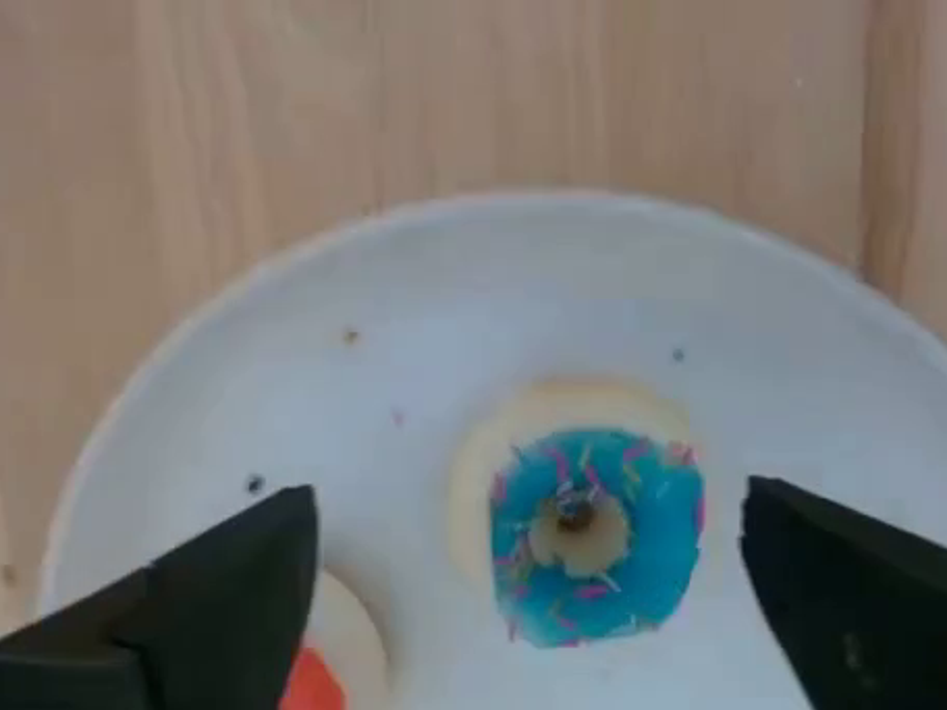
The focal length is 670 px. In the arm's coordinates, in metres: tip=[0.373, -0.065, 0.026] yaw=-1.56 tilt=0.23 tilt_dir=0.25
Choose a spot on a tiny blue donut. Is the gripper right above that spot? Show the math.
Tiny blue donut: pixel (597, 528)
Going straight down, the gripper lands at: (522, 480)
Error right in the picture ≈ 0.013 m
Error up in the picture ≈ -0.009 m
Picture right, in the arm's axes = (cos(yaw), sin(yaw)) = (cos(-1.56), sin(-1.56)) = (0.011, -1.000)
Picture up, in the arm's axes = (-sin(yaw), cos(yaw)) = (1.000, 0.011)
Move = error right · picture right + error up · picture up = 0.013 · (0.011, -1.000) + (-0.009) · (1.000, 0.011) = (-0.009, -0.013) m
Goal = tip + move = (0.373, -0.065) + (-0.009, -0.013) = (0.364, -0.078) m
Distance to move = √((-0.009)² + (-0.013)²) = 0.016 m
Lined up (within 0.02 m)? 0.016 < 0.02, so yes
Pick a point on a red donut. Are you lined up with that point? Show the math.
Red donut: pixel (306, 702)
Going straight down, the gripper lands at: (522, 480)
Error right in the picture ≈ -0.041 m
Error up in the picture ≈ -0.044 m
Picture right, in the arm's axes = (cos(yaw), sin(yaw)) = (cos(-1.56), sin(-1.56)) = (0.011, -1.000)
Picture up, in the arm's axes = (-sin(yaw), cos(yaw)) = (1.000, 0.011)
Move = error right · picture right + error up · picture up = -0.041 · (0.011, -1.000) + (-0.044) · (1.000, 0.011) = (-0.044, 0.041) m
Goal = tip + move = (0.373, -0.065) + (-0.044, 0.041) = (0.329, -0.024) m
Distance to move = √((-0.044)² + 0.041²) = 0.060 m
Lined up (within 0.02 m)? 0.060 ≥ 0.02, so no
